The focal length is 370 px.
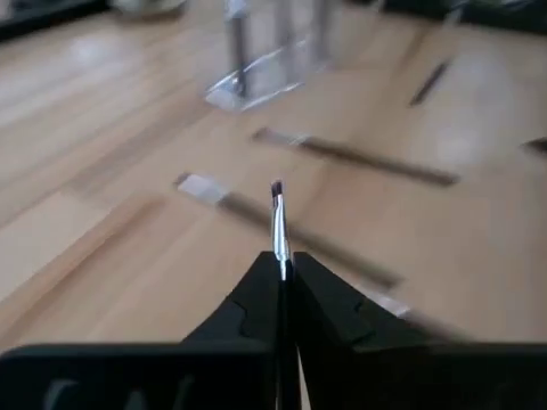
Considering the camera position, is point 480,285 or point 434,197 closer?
point 480,285

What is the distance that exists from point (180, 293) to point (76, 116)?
0.614 ft

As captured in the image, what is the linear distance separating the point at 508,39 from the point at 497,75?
0.478 feet

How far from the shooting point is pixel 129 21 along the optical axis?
44.7 cm

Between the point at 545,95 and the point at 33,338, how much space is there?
462 millimetres

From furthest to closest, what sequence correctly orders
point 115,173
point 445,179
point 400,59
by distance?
1. point 400,59
2. point 445,179
3. point 115,173

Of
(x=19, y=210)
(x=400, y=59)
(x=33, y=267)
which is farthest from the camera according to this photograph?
(x=400, y=59)

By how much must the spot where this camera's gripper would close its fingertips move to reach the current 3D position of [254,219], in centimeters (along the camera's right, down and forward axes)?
(-1.5, -1.2, 10.2)

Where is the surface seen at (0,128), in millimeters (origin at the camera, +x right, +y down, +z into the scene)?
(-200, -56, 258)

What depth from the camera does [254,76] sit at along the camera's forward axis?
0.35 meters

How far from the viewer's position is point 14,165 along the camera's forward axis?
8.99 inches

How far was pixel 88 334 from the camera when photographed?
0.15 m

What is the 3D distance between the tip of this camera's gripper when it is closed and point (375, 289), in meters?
0.09

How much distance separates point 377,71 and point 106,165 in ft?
0.94

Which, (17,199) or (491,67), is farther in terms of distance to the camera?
(491,67)

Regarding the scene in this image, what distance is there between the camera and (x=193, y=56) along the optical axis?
0.38 meters

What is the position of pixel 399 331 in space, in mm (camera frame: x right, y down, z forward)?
(21, 21, 63)

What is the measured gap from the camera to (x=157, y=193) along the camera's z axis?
221mm

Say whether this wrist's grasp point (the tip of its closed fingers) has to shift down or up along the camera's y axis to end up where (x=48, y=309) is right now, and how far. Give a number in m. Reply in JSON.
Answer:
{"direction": "down", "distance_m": 0.027}

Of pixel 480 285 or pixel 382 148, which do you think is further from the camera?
pixel 382 148

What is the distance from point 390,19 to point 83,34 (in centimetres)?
40.3

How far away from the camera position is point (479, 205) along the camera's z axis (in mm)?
240

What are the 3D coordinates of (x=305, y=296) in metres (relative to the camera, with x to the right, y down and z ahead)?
(0.007, 0.021, 0.084)

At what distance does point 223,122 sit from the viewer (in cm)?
28.7

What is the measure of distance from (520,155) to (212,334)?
1.007ft

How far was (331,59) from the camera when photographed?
1.312ft

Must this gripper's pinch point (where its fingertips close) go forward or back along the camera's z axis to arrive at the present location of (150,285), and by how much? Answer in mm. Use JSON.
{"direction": "forward", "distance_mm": 63}
